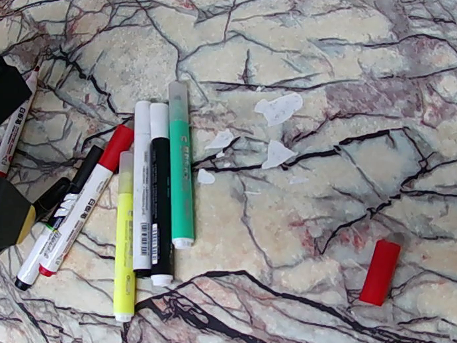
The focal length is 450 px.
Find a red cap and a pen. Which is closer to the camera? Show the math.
Red cap: pixel (376, 288), depth ≈ 22.5 cm
Pen: pixel (123, 269), depth ≈ 31.8 cm
Depths: 22.5 < 31.8
Closer: red cap
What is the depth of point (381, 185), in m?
0.258
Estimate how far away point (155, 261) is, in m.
0.305
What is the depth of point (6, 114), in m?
0.339
